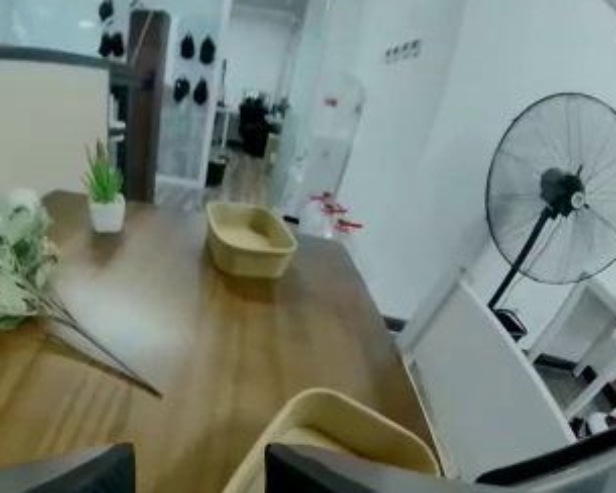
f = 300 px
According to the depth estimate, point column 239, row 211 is 21 inches from the camera.
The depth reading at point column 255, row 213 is 21 inches.
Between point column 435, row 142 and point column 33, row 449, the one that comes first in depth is point column 33, row 449.
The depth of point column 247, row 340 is 12 inches.
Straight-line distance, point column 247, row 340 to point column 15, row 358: 9 inches.
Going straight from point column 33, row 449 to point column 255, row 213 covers 18 inches.
